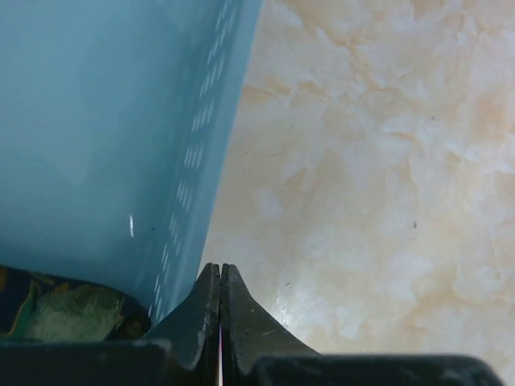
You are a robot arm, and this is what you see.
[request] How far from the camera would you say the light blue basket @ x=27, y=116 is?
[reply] Maybe 192 mm.
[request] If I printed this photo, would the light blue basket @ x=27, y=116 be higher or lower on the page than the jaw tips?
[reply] In the photo, the light blue basket @ x=27, y=116 appears higher than the jaw tips.
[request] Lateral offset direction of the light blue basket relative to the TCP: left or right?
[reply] Should be left.
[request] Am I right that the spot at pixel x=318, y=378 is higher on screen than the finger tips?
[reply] No.
